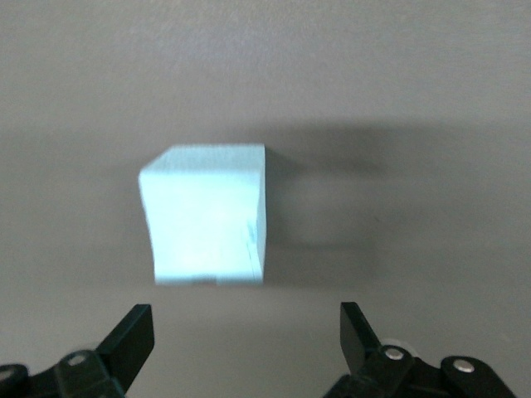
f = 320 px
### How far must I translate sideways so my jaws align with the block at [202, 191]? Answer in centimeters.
Left: 2.1 cm

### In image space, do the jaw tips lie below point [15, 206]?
Yes

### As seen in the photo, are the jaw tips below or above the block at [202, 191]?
Below

